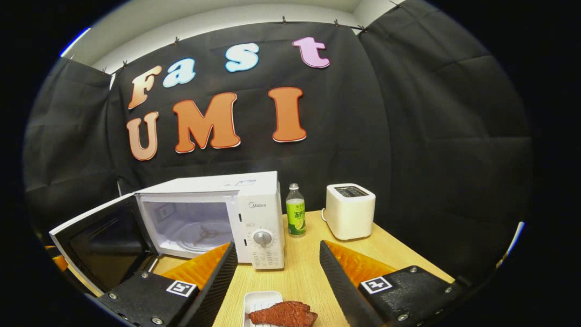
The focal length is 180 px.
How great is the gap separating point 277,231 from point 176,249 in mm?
343

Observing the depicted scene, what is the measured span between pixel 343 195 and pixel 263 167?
0.45 metres

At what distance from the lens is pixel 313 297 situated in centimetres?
25.3

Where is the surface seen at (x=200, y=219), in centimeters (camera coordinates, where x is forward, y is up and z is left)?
(59.8, -25.7, 36.2)

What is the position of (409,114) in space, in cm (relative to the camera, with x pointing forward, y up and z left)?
(73.4, 30.0, -64.0)

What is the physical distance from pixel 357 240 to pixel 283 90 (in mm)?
819

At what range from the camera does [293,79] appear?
82.5 cm

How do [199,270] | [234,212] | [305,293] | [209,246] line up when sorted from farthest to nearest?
1. [209,246]
2. [234,212]
3. [305,293]
4. [199,270]

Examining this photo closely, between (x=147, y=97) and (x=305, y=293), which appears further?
(x=147, y=97)

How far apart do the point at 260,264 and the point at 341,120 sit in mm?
814

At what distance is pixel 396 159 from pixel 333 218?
1.967 ft

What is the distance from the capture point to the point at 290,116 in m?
0.84

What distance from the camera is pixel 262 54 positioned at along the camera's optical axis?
2.616 feet

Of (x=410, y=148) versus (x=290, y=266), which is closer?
(x=290, y=266)

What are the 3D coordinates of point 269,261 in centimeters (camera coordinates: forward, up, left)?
(35.3, -26.9, 4.6)

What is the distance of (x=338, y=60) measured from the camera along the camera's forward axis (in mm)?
863

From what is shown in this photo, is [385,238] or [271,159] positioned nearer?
[385,238]

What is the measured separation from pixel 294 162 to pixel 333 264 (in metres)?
0.76

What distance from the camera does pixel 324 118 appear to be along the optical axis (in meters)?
0.86

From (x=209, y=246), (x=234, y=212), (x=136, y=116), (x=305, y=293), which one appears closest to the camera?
(x=305, y=293)

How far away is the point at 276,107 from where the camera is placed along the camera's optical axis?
0.82 metres

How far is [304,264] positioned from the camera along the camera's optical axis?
383 millimetres

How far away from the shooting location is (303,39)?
814 millimetres
